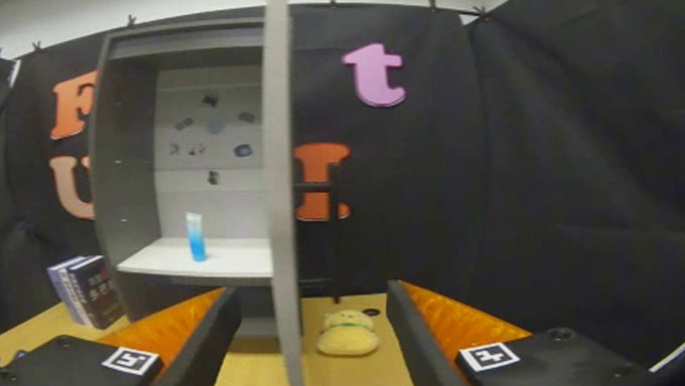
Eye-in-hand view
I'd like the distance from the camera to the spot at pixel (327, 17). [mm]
881 millimetres.
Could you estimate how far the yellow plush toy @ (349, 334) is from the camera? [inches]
27.6 inches.
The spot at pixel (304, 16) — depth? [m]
0.880 metres.
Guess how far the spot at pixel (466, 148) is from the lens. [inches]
35.5 inches.
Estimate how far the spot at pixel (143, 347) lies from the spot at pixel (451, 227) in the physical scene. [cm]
93.5 centimetres.
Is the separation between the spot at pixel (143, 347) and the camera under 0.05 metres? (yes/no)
No.
